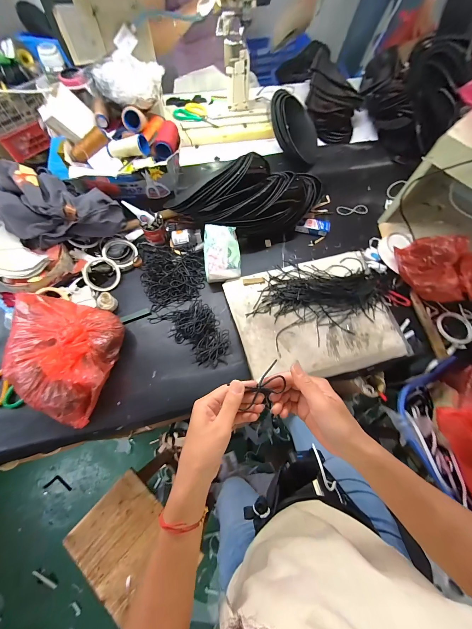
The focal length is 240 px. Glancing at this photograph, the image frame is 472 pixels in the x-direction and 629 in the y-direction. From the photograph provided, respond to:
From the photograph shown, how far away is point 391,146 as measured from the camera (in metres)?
0.826

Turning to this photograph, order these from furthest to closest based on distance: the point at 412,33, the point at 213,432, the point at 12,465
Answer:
the point at 412,33
the point at 12,465
the point at 213,432

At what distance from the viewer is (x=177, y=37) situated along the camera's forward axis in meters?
1.034

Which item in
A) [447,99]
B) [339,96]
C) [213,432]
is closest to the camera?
[213,432]

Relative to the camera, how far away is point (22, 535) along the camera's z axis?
3.495 feet

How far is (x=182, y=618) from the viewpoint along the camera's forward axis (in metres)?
0.237

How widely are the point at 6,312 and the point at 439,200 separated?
1370 millimetres

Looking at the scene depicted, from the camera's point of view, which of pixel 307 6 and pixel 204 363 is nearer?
pixel 204 363

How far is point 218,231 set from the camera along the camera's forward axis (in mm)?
664

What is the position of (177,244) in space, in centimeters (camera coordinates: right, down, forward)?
(-17.2, -20.3, 71.0)

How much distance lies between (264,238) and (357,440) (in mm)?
619

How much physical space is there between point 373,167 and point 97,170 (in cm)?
84.8

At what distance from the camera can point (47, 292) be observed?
0.642 m

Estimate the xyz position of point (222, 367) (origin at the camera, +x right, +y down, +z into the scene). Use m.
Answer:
(-0.036, 0.139, 0.635)

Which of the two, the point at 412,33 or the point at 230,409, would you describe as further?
the point at 412,33

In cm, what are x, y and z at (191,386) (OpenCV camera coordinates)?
(-11.2, 18.3, 61.9)

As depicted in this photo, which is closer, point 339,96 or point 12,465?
point 12,465

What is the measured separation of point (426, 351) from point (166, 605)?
722 mm

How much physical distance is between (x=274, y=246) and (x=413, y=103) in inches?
27.02

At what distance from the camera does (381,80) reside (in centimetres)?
88.8

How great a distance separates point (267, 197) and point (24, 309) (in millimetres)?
654

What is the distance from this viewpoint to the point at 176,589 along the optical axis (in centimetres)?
24.0

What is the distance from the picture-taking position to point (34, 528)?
3.544 ft
